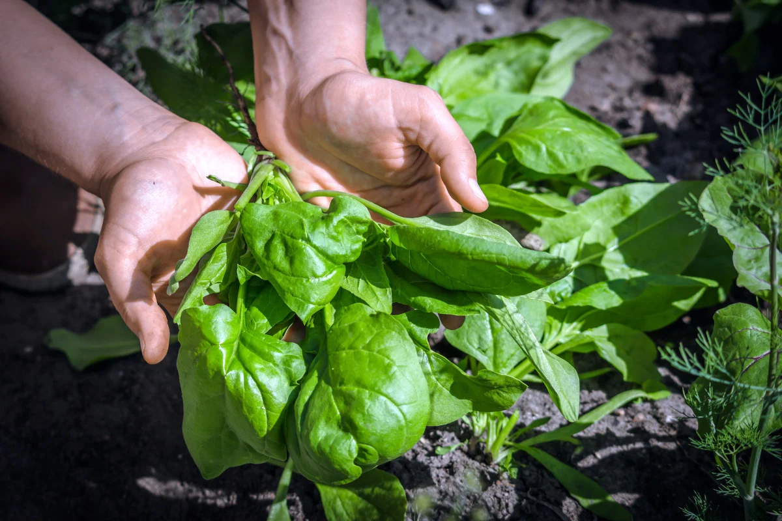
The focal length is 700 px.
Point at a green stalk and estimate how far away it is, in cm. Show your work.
Pixel: (363, 202)
Opposite edges: (301, 195), (418, 224)
Apparent span = sqrt((418 - 301)^2 + (224 - 195)^2) = 121 px
Actual span: about 6.0 cm
Depth = focal length * actual span / apparent span = 700 * 6.0 / 121 = 34.7 cm
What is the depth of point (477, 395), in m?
0.313
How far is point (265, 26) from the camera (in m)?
0.466
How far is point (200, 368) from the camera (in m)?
0.312
